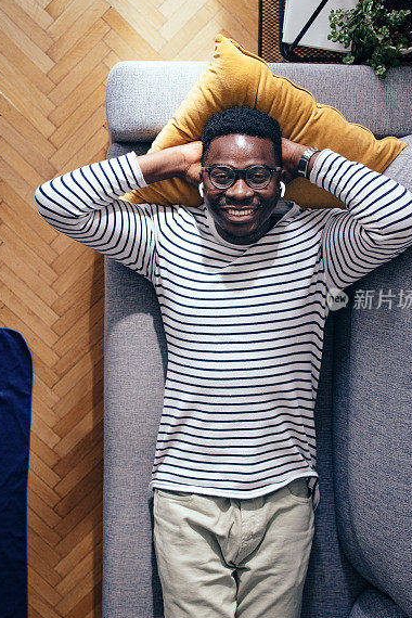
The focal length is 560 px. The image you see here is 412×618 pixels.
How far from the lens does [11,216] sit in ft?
6.13

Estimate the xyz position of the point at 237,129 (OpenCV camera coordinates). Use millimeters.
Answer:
(74, -417, 1283)

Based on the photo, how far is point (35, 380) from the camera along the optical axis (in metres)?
1.85

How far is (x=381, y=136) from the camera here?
1509mm

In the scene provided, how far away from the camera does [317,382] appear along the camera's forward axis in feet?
4.73

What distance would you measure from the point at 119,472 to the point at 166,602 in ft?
1.07

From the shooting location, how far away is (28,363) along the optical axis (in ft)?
5.93

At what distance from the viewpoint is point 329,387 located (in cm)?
154

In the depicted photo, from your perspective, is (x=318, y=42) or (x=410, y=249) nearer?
(x=410, y=249)

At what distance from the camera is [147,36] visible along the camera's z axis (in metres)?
1.87

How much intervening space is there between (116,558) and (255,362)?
626 mm

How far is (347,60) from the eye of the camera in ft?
5.01

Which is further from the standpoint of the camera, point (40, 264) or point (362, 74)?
point (40, 264)

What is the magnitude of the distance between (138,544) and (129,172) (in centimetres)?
94

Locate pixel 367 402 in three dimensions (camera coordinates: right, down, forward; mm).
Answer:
(399, 232, 1381)

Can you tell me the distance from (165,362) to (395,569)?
0.74m

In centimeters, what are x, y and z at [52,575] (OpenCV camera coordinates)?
(-49, 85, 180)

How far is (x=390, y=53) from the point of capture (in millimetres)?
1495

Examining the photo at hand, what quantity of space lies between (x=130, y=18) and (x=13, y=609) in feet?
6.34

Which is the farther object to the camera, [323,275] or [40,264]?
[40,264]

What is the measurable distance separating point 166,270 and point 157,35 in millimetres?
950
